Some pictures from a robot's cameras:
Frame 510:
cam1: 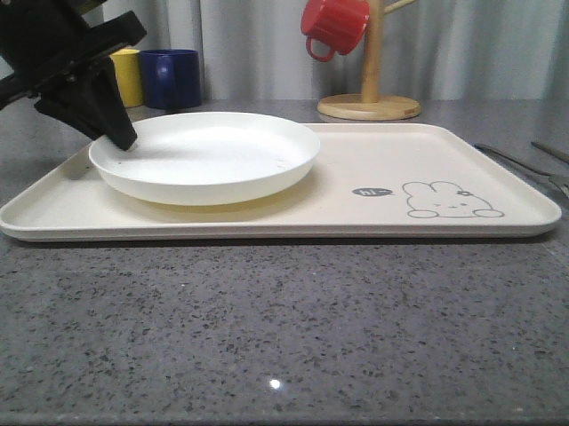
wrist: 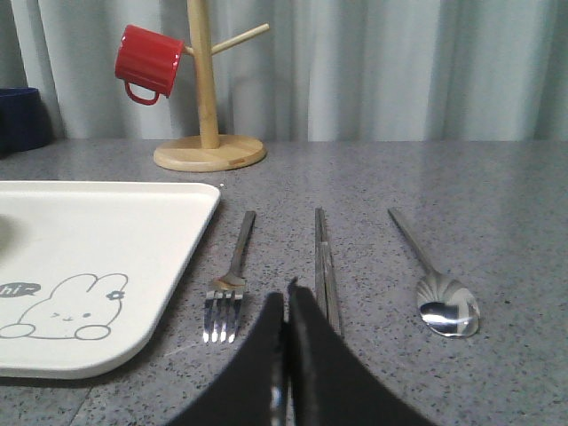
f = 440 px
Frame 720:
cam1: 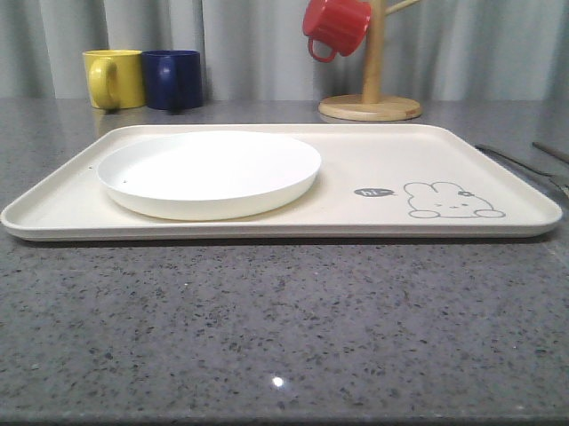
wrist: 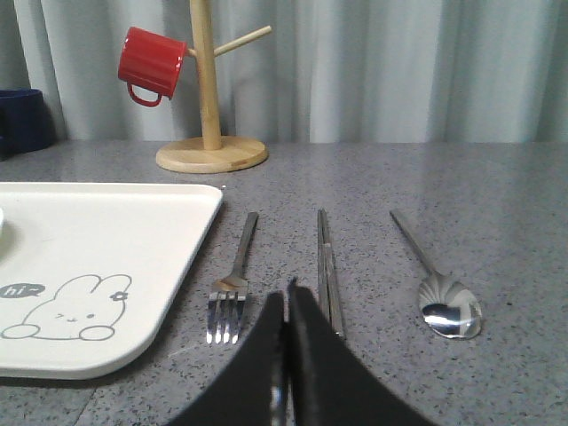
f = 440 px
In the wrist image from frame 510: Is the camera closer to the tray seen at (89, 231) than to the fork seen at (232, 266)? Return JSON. {"value": false}
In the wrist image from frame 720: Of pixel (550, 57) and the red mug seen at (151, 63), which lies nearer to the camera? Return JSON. {"value": "red mug seen at (151, 63)"}
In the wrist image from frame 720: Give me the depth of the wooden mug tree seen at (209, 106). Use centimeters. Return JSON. {"value_cm": 56.5}
